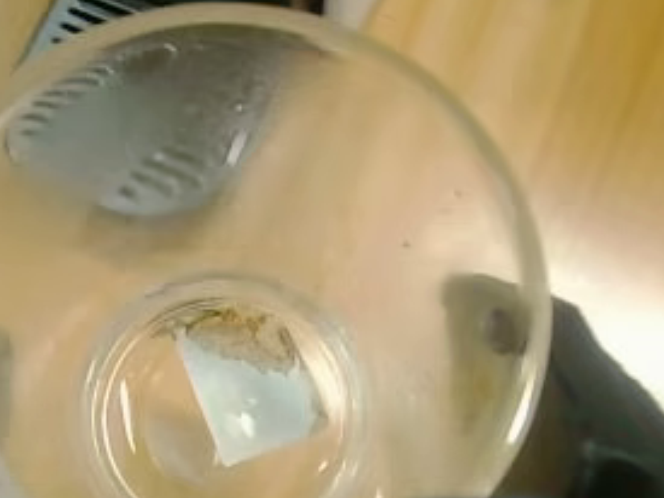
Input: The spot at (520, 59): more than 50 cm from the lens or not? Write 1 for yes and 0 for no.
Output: 0
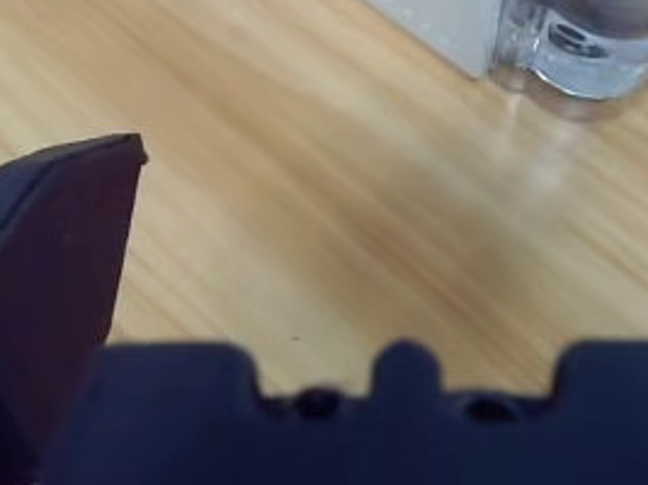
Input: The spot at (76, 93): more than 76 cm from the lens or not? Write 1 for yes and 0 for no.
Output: 0
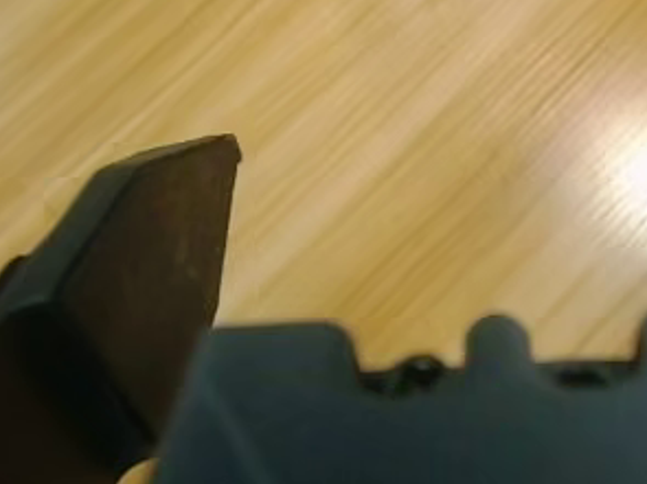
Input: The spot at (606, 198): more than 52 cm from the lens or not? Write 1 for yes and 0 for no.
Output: 0
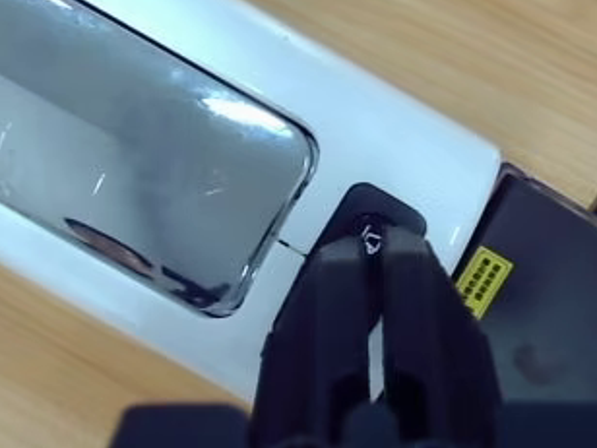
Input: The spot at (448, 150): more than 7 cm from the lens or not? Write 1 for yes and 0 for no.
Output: 1
